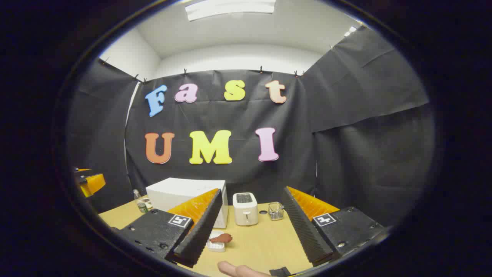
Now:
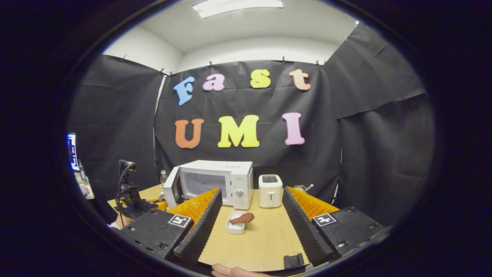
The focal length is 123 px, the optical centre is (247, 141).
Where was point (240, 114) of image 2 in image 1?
[212, 128]
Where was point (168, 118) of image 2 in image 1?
[139, 130]
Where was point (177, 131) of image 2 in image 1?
[148, 145]
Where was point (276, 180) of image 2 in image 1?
[250, 199]
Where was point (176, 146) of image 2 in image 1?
[147, 161]
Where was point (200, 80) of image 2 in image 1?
[173, 90]
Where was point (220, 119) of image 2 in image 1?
[191, 134]
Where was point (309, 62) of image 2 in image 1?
[287, 73]
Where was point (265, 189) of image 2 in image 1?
[240, 209]
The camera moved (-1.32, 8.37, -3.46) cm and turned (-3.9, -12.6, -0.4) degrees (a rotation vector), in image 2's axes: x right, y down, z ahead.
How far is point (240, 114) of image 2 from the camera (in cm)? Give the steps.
Same point in image 1: (212, 128)
Lens distortion: small
With the camera's turn undone = (212, 128) rotated by (3.9, 12.6, 0.4) degrees = (240, 120)
Shift in y = 120 - 114 = 6 px, too small to triangulate
Depth ≈ 108.4 cm
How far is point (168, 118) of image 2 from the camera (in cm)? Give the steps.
Same point in image 1: (139, 130)
Lens distortion: too large to triangulate
Depth ≈ 112.7 cm
